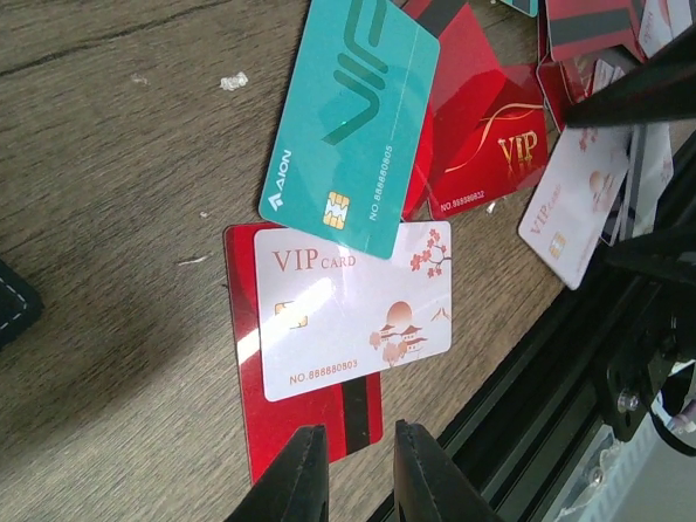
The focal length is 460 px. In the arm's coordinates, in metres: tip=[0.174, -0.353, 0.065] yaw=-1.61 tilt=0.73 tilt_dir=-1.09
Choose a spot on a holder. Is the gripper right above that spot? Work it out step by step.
Holder: pixel (1, 299)
Going straight down, the gripper lands at: (248, 385)
Gap right in the picture ~ -0.058 m
Gap up in the picture ~ 0.032 m
Picture right, in the arm's axes = (cos(yaw), sin(yaw)) = (cos(-1.61), sin(-1.61)) = (-0.039, -0.999)
Picture up, in the arm's axes = (-sin(yaw), cos(yaw)) = (0.999, -0.039)
Move = gap right * picture right + gap up * picture up = -0.058 * (-0.039, -0.999) + 0.032 * (0.999, -0.039) = (0.034, 0.057) m
New position = tip + move = (0.174, -0.353) + (0.034, 0.057) = (0.208, -0.296) m
Length of the move = sqrt(0.034**2 + 0.057**2) = 0.066 m
Lined up (within 0.02 m)? 0.066 >= 0.02, so no
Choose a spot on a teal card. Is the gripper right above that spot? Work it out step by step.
Teal card: pixel (355, 117)
Going straight down, the gripper lands at: (248, 385)
Gap right in the picture ~ 0.039 m
Gap up in the picture ~ 0.085 m
Picture right, in the arm's axes = (cos(yaw), sin(yaw)) = (cos(-1.61), sin(-1.61)) = (-0.039, -0.999)
Picture up, in the arm's axes = (-sin(yaw), cos(yaw)) = (0.999, -0.039)
Move = gap right * picture right + gap up * picture up = 0.039 * (-0.039, -0.999) + 0.085 * (0.999, -0.039) = (0.083, -0.042) m
New position = tip + move = (0.174, -0.353) + (0.083, -0.042) = (0.257, -0.395) m
Length of the move = sqrt(0.083**2 + (-0.042)**2) = 0.093 m
Lined up (within 0.02 m)? 0.093 >= 0.02, so no
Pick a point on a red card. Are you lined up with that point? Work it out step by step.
Red card: pixel (312, 410)
Going straight down, the gripper lands at: (248, 385)
Gap right in the picture ~ 0.023 m
Gap up in the picture ~ -0.013 m
Picture right, in the arm's axes = (cos(yaw), sin(yaw)) = (cos(-1.61), sin(-1.61)) = (-0.039, -0.999)
Picture up, in the arm's axes = (-sin(yaw), cos(yaw)) = (0.999, -0.039)
Move = gap right * picture right + gap up * picture up = 0.023 * (-0.039, -0.999) + (-0.013) * (0.999, -0.039) = (-0.014, -0.022) m
New position = tip + move = (0.174, -0.353) + (-0.014, -0.022) = (0.160, -0.375) m
Length of the move = sqrt((-0.014)**2 + (-0.022)**2) = 0.026 m
Lined up (within 0.02 m)? 0.026 >= 0.02, so no
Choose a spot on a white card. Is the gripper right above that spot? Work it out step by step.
White card: pixel (349, 307)
Going straight down, the gripper lands at: (248, 385)
Gap right in the picture ~ 0.037 m
Gap up in the picture ~ 0.020 m
Picture right, in the arm's axes = (cos(yaw), sin(yaw)) = (cos(-1.61), sin(-1.61)) = (-0.039, -0.999)
Picture up, in the arm's axes = (-sin(yaw), cos(yaw)) = (0.999, -0.039)
Move = gap right * picture right + gap up * picture up = 0.037 * (-0.039, -0.999) + 0.020 * (0.999, -0.039) = (0.019, -0.038) m
New position = tip + move = (0.174, -0.353) + (0.019, -0.038) = (0.193, -0.391) m
Length of the move = sqrt(0.019**2 + (-0.038)**2) = 0.042 m
Lined up (within 0.02 m)? 0.042 >= 0.02, so no
